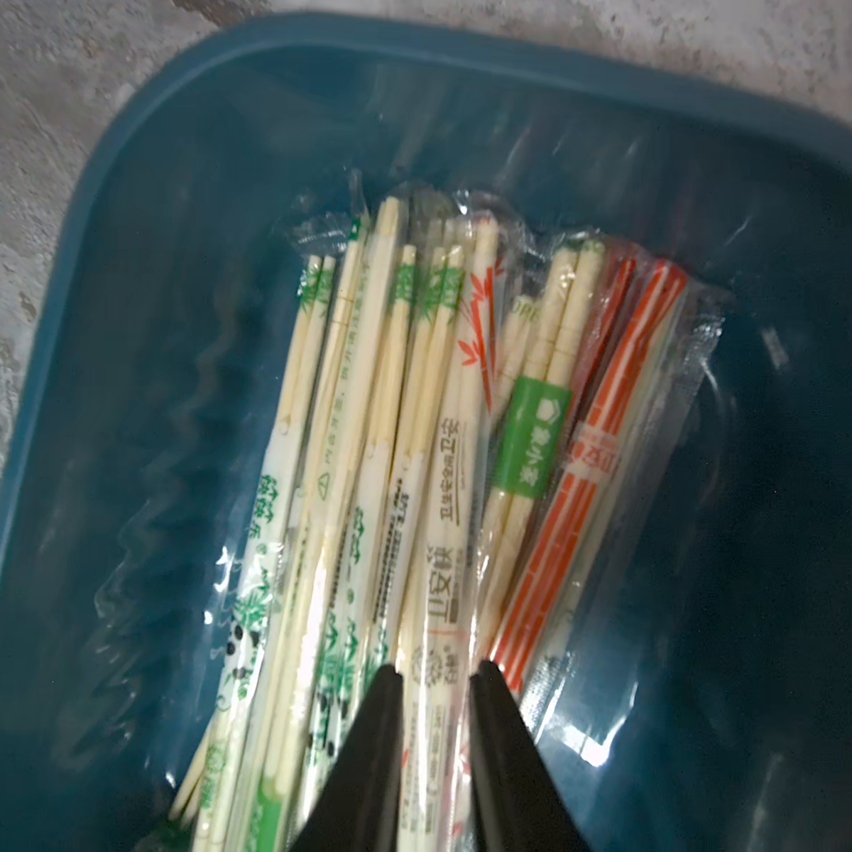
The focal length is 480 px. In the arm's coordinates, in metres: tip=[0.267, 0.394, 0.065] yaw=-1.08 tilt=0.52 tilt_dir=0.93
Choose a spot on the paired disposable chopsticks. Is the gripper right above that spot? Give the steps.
Paired disposable chopsticks: at (448, 515)
Where the gripper would land: (470, 634)
Offset right in the image: about -0.006 m
Offset up in the image: about 0.028 m
Image right, in the arm's axes = (cos(yaw), sin(yaw)) = (cos(-1.08), sin(-1.08)) = (0.471, -0.882)
Image up, in the arm's axes = (-sin(yaw), cos(yaw)) = (0.882, 0.471)
Move = offset right * image right + offset up * image up = -0.006 * (0.471, -0.882) + 0.028 * (0.882, 0.471) = (0.022, 0.018) m
Goal = tip + move = (0.267, 0.394) + (0.022, 0.018) = (0.289, 0.412) m
Length of the move = sqrt(0.022^2 + 0.018^2) = 0.028 m
Lined up (within 0.02 m)? 0.028 >= 0.02, so no
